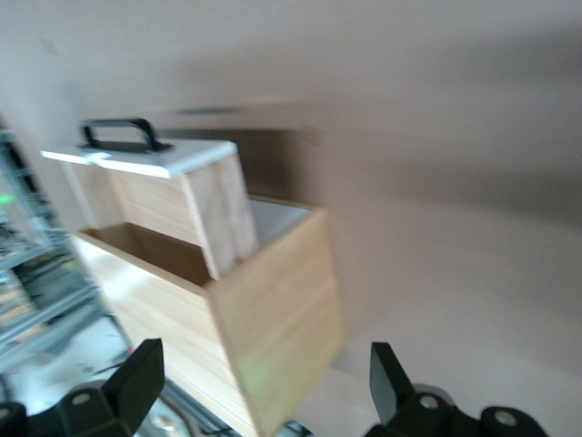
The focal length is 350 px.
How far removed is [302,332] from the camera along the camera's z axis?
475mm

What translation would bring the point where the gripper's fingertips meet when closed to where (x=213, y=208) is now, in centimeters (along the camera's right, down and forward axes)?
(-6.7, -7.0, 17.8)

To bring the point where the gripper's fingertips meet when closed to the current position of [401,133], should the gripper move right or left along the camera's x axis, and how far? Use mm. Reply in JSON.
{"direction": "right", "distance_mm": 119}

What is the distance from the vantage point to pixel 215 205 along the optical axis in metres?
0.344

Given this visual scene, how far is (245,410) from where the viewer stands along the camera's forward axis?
0.412 meters

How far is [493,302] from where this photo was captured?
0.374m

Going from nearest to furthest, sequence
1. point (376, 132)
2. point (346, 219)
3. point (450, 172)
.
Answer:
point (450, 172), point (376, 132), point (346, 219)

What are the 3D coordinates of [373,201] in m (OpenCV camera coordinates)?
(0.093, -0.021, 0.411)

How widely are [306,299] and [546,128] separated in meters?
0.321

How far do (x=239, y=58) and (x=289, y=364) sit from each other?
0.397 metres

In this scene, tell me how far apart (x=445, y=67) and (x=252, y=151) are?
279 millimetres

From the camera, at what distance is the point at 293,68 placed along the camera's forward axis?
39.4cm

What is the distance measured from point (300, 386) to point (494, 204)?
347mm

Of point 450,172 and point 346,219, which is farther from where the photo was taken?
point 346,219

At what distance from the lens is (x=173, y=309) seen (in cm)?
40.0

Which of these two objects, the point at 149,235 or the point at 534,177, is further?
the point at 149,235

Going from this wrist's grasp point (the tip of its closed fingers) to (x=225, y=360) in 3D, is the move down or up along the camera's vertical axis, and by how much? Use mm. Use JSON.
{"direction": "down", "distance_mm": 92}

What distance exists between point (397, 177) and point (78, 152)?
38.4 cm

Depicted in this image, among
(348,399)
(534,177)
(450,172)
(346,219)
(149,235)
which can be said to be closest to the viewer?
(534,177)

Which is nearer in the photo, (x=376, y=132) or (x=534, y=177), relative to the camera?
(x=534, y=177)

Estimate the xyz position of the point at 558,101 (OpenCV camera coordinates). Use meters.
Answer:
(0.199, -0.089, 0.261)

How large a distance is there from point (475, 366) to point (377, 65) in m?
0.371

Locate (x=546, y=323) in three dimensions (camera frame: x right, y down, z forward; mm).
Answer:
(252, 103, 348)

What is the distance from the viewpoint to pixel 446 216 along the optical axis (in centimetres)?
36.1

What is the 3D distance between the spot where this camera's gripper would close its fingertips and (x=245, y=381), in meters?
0.271

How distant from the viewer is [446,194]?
35.0 cm

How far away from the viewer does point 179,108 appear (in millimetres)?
564
